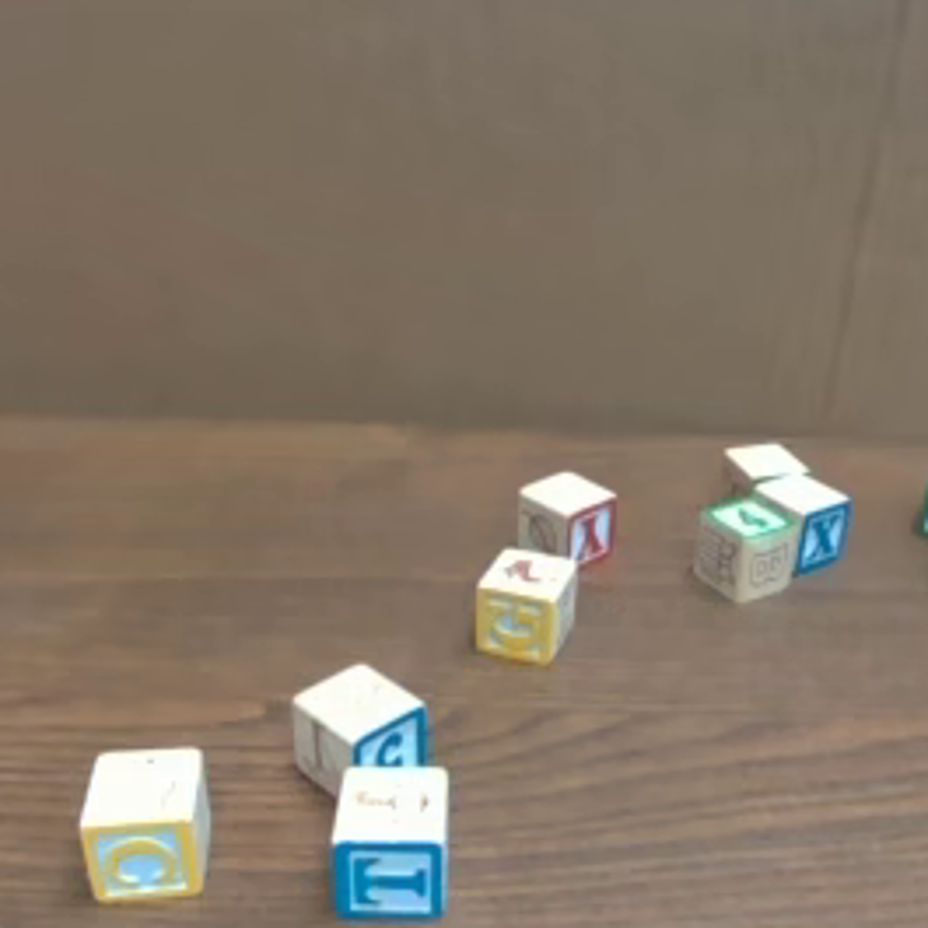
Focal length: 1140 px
Input: Please determine how far apart the small wooden cube seen at 390,831 and the pale wooden cube seen at 358,716 are.
[A] 0.7 in
[B] 1.2 in
[C] 2.0 in
[D] 0.4 in
Output: [C] 2.0 in
Input: What gripper opening do I need for the small wooden cube seen at 390,831?
[A] 0.7 in
[B] 2.1 in
[C] 3.7 in
[D] 1.2 in
Output: [D] 1.2 in
Input: For this image, determine the depth of the small wooden cube seen at 390,831.
[A] 12.0 in
[B] 55.4 in
[C] 25.8 in
[D] 119.0 in
Output: [A] 12.0 in
